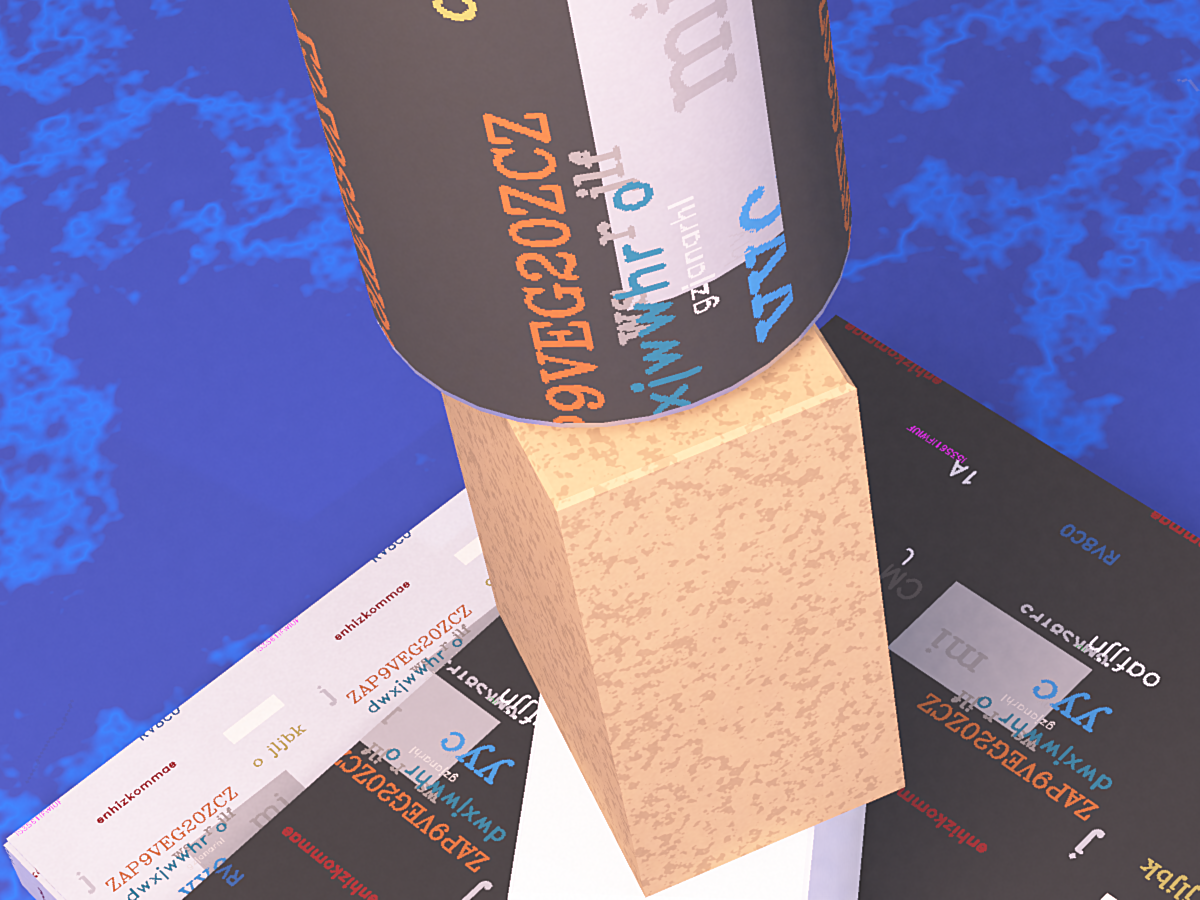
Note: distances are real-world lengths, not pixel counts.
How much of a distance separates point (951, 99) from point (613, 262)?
328 millimetres

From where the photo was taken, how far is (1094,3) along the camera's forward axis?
2.543 ft

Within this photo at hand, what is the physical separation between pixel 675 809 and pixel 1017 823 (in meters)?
0.10

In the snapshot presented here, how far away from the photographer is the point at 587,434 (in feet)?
1.56

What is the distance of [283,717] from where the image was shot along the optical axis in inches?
26.21

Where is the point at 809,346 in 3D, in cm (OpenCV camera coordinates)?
(2.8, -1.4, 48.0)

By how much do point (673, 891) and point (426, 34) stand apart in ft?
0.55

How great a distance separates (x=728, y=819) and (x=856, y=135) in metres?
0.26

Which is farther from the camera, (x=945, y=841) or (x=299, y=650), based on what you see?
(x=299, y=650)

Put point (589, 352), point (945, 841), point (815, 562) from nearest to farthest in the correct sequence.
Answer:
point (589, 352)
point (815, 562)
point (945, 841)

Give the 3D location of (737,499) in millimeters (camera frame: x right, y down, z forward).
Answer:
(18, 7, 482)

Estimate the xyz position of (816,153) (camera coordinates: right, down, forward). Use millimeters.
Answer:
(27, -37, 460)

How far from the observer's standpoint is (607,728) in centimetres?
50.6

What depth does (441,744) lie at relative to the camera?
2.093 ft

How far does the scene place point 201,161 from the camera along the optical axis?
78.1 cm

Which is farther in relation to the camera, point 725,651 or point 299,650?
point 299,650

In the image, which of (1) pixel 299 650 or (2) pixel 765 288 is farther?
(1) pixel 299 650

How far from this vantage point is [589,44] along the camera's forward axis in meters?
0.42

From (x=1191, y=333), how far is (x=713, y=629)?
241 millimetres

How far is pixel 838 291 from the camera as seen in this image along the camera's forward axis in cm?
73.3

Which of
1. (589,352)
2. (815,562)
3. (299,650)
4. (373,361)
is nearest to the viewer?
(589,352)

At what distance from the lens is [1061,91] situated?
0.76 meters

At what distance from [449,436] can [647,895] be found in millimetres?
199
